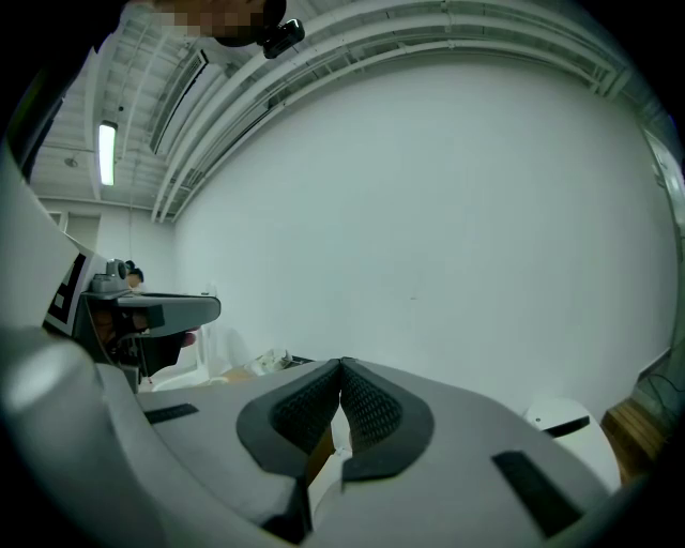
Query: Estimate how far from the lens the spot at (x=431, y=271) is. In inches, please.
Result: 23.9 inches
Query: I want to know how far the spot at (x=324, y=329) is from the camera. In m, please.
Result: 0.810 meters
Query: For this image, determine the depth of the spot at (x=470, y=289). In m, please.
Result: 0.539 meters
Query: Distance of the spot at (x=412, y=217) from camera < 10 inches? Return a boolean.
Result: False
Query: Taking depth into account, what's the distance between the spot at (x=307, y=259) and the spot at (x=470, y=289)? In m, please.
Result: 0.779 meters
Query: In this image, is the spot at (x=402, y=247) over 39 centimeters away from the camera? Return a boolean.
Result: True
